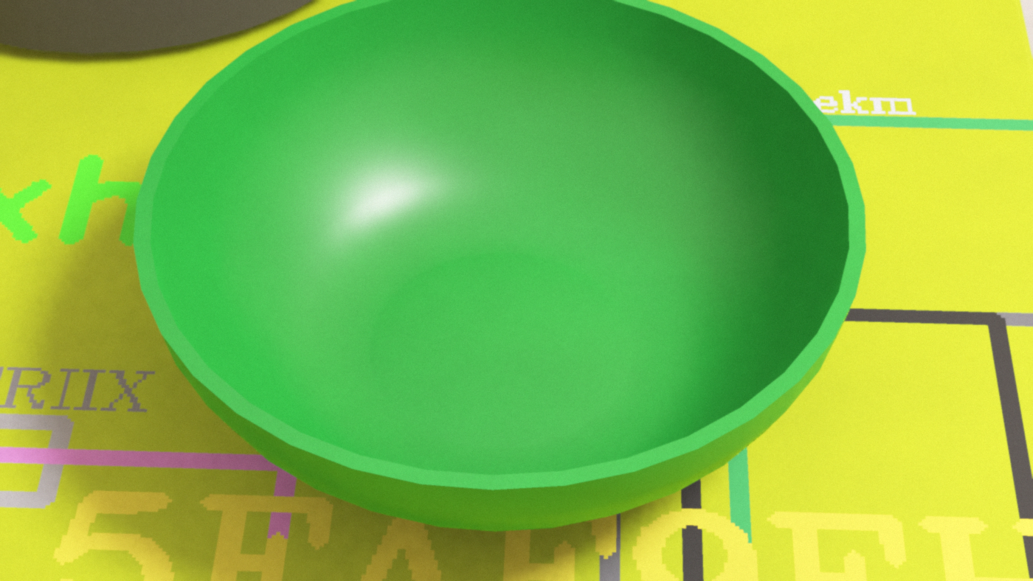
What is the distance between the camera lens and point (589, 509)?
336 millimetres

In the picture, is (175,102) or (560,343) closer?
(560,343)

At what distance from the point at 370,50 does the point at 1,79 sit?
0.318 ft

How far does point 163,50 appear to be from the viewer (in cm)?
46.7

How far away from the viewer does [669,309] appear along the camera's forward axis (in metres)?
0.405

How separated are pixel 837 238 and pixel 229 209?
11.7 centimetres

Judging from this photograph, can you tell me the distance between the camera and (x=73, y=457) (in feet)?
1.262

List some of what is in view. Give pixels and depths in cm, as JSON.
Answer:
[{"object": "bowl", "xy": [499, 254], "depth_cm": 41.6}]

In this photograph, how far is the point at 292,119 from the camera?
410 millimetres

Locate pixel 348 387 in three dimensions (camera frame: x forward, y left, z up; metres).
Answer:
(0.391, 0.032, -0.019)

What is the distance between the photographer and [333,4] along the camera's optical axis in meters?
0.479

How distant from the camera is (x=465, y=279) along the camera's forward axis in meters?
0.411

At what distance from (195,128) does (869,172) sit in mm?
146

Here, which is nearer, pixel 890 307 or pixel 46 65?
pixel 890 307

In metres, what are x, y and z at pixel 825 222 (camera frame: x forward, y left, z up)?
(0.382, -0.057, 0.013)

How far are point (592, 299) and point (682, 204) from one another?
0.089ft

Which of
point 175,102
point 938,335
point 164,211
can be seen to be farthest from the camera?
point 175,102

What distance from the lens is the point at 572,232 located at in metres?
0.420
